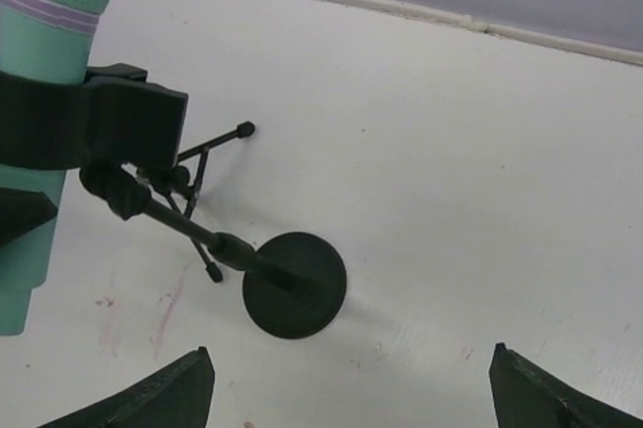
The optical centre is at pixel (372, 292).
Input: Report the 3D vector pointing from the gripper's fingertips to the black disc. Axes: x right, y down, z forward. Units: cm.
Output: -8.0, 0.4, 37.9
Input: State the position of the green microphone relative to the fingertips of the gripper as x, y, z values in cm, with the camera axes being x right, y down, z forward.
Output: -12.4, -13.5, 6.2
